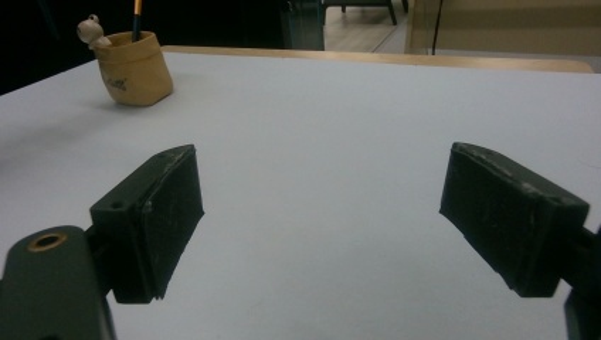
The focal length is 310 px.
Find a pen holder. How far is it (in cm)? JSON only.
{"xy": [136, 78], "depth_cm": 37.4}
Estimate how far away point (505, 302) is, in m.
0.151
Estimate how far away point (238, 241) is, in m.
0.204
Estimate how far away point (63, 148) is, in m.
0.334
